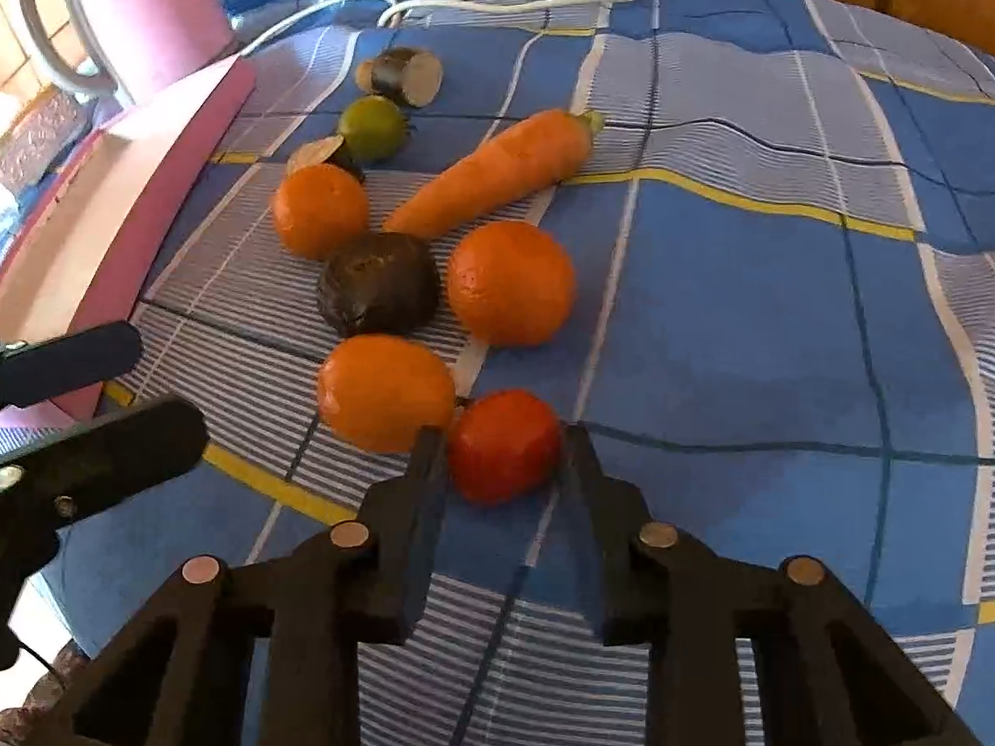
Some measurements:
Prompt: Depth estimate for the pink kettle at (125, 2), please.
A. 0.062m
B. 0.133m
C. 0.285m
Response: C

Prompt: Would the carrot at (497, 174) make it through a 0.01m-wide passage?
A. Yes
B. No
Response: B

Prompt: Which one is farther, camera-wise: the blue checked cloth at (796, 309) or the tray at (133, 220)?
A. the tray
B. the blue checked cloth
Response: A

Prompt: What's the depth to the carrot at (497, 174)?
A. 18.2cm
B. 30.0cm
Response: A

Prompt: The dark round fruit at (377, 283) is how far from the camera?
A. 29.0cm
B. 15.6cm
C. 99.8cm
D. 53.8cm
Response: B

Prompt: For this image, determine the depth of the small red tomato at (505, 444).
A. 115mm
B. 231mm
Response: A

